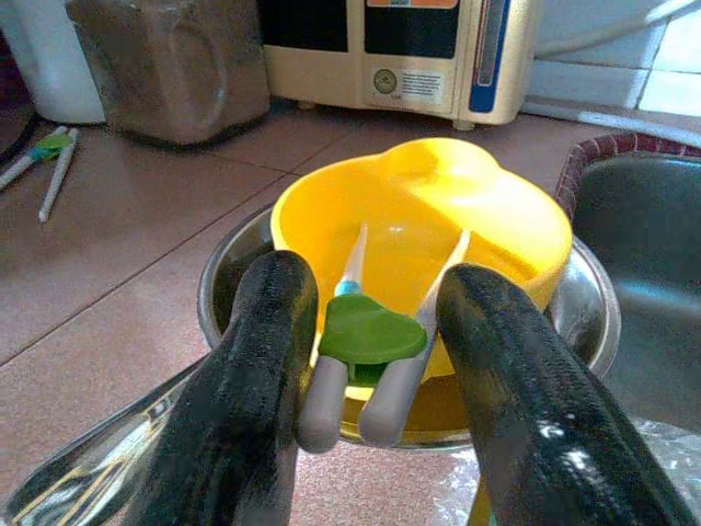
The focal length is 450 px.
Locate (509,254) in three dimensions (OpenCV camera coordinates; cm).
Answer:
(6.5, -0.4, 18.4)

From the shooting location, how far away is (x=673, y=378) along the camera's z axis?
0.365m

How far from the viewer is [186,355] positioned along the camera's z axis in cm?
19.2

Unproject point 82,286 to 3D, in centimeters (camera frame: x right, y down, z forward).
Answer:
(-14.2, 1.2, 23.0)

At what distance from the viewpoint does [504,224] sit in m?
0.189

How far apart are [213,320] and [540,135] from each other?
323mm

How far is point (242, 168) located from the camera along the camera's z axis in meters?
0.333

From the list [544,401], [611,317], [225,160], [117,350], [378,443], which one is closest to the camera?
[544,401]

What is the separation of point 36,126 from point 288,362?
0.459m

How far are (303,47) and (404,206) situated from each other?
23.0 cm

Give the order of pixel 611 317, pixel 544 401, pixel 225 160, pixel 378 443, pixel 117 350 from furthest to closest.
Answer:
pixel 225 160 → pixel 117 350 → pixel 611 317 → pixel 378 443 → pixel 544 401

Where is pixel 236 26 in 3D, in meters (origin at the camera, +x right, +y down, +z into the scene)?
(-0.091, -0.182, 0.338)

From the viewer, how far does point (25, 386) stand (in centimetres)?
18.2

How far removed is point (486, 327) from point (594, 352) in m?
0.093

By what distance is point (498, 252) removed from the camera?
18.9 cm

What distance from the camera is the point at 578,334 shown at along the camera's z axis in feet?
0.546

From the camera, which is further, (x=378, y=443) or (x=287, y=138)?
(x=287, y=138)

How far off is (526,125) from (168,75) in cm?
29.6

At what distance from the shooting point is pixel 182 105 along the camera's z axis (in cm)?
32.9

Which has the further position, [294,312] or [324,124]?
[324,124]

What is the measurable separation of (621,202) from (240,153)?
325 mm

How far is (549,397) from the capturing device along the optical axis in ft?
0.201
